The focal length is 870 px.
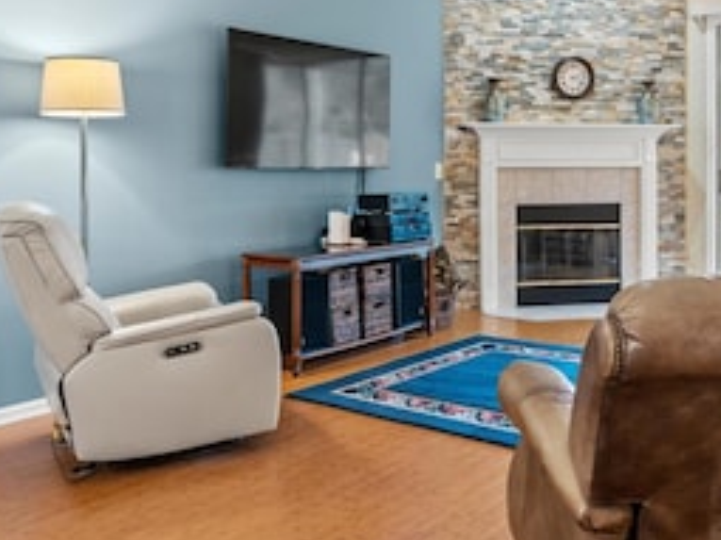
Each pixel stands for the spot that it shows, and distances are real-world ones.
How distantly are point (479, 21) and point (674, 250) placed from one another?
2488mm

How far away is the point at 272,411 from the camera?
3.85m

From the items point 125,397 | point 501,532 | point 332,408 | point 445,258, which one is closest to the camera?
point 501,532

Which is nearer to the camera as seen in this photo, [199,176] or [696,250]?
[199,176]

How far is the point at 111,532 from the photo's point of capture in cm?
311

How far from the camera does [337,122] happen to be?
5.85m

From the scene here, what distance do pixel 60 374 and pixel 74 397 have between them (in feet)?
0.61

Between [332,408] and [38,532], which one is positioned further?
[332,408]

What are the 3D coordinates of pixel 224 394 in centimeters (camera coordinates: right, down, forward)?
(-52, 49, 371)

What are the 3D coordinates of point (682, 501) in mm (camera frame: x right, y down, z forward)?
(612, 436, 1606)

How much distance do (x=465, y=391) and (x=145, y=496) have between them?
175 cm

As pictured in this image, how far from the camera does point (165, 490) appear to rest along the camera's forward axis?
346 centimetres

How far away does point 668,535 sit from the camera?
1.65 metres

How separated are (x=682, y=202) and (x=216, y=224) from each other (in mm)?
3831

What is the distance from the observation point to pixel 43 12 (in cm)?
443

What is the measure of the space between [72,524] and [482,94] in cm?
475

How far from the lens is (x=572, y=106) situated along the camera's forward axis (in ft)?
22.5

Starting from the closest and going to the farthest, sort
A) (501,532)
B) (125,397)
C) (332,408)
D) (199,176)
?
(501,532), (125,397), (332,408), (199,176)

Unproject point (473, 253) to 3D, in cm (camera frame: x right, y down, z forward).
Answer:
(94, -15, 697)

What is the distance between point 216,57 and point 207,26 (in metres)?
0.19

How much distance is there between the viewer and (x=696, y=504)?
1.61 metres

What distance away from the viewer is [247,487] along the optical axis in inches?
135

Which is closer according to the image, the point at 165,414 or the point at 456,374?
the point at 165,414
